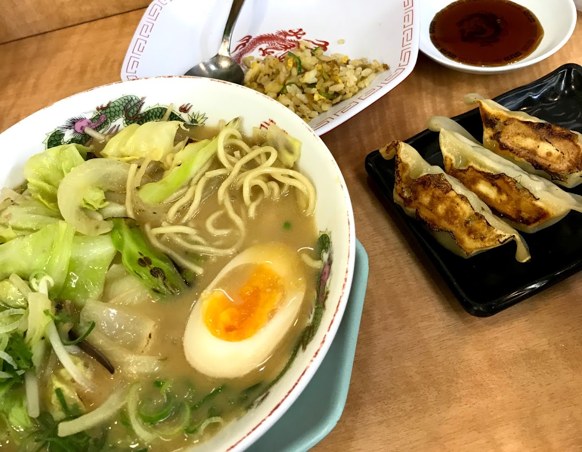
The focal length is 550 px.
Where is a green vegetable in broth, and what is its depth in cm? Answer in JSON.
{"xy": [143, 141], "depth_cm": 24.3}
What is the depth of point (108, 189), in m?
0.234
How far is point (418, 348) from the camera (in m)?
0.234
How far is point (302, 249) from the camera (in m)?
0.217
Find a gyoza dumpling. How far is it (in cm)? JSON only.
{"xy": [448, 206], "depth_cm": 24.8}
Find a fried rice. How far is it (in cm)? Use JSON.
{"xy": [310, 78], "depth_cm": 30.0}
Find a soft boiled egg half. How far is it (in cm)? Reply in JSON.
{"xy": [245, 311], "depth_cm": 20.8}
